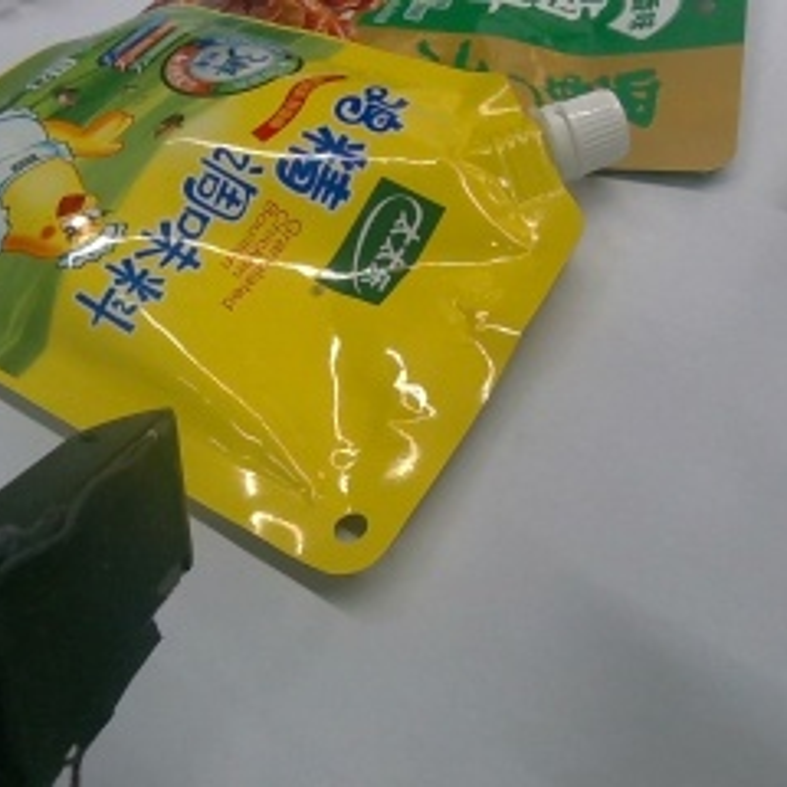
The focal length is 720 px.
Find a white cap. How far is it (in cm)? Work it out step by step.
Location: (582, 122)
Opposite edges: (548, 147), (624, 116)
Size in pixels = sqrt((624 - 548)^2 + (147 - 116)^2) = 82 px
True size: about 2.3 cm
Distance from the camera = focal length * true size / size in pixels = 720 * 2.3 / 82 = 20.2 cm
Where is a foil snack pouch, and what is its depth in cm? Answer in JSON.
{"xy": [234, 221], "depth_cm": 18.2}
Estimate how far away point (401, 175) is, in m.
0.18
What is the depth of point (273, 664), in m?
0.14
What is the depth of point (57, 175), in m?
0.19
